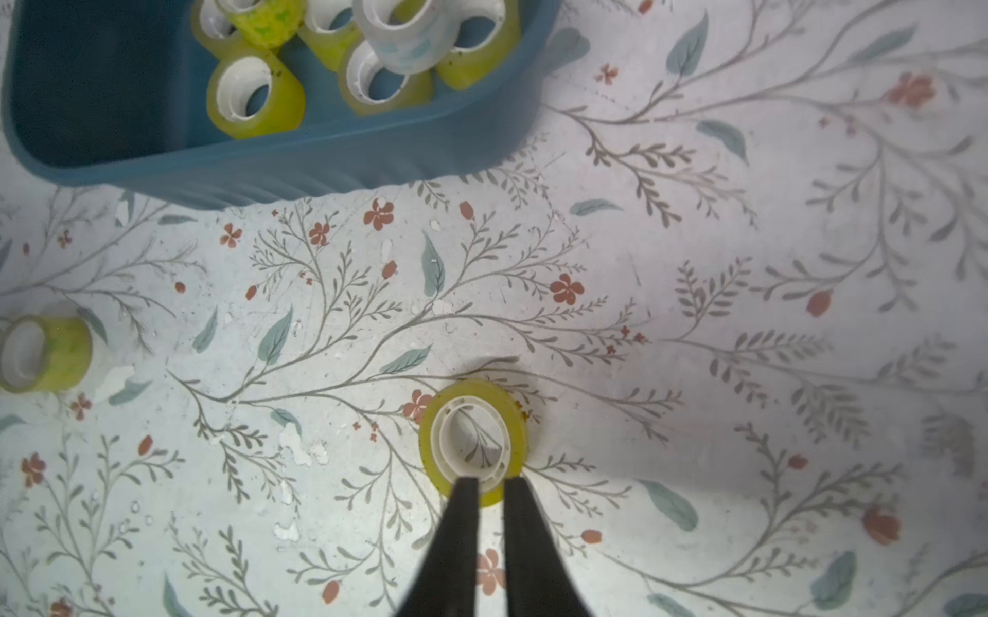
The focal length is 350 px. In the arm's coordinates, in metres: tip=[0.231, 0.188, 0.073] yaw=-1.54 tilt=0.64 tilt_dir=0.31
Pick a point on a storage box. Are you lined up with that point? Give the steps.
Storage box: pixel (320, 160)
Where the gripper would land if it went straight down: (517, 448)
Error right in the image ≈ -0.072 m
Error up in the image ≈ 0.107 m
Image right, in the arm's axes = (cos(yaw), sin(yaw)) = (cos(-1.54), sin(-1.54)) = (0.031, -1.000)
Image up, in the arm's axes = (-sin(yaw), cos(yaw)) = (1.000, 0.031)
Move = error right × image right + error up × image up = -0.072 × (0.031, -1.000) + 0.107 × (1.000, 0.031) = (0.105, 0.075) m
Goal = tip + move = (0.231, 0.188) + (0.105, 0.075) = (0.336, 0.263) m
Length of the move = √(0.105² + 0.075²) = 0.129 m
Lined up (within 0.02 m)? 0.129 ≥ 0.02, so no
